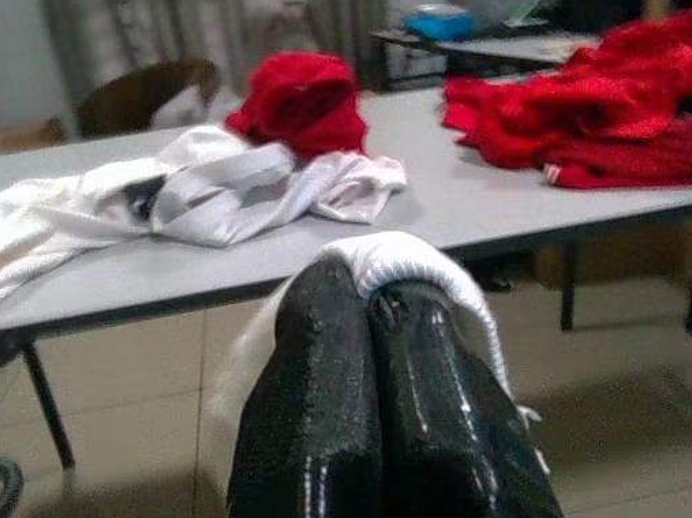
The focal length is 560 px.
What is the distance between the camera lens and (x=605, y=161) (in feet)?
1.767

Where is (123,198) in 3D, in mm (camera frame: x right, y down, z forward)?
(-216, -58, 530)

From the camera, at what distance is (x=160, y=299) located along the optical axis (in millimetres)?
424

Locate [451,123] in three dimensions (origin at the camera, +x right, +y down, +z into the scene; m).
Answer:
(0.150, -0.194, 0.807)

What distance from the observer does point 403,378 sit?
0.068m

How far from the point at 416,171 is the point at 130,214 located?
0.319 metres

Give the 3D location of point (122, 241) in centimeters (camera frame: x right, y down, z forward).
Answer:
(-21.5, -1.6, 52.7)

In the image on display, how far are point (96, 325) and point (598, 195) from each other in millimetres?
447

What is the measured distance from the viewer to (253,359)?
0.106 metres

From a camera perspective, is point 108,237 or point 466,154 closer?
point 108,237

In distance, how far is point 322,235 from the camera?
0.504 meters

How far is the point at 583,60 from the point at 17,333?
2.248 feet

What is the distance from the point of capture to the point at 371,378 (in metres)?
0.068

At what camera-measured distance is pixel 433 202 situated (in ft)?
1.820

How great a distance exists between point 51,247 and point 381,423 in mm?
511

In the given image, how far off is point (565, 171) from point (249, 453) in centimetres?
54.8

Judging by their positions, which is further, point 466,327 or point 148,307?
point 148,307

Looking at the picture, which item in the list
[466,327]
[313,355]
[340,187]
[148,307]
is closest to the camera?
[313,355]

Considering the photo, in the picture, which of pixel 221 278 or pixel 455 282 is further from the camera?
pixel 221 278

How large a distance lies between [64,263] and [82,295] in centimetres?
7.7

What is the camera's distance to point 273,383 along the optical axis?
66mm

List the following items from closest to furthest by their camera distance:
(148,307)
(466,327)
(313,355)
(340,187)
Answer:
(313,355) → (466,327) → (148,307) → (340,187)

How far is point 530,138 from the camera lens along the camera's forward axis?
1.967ft
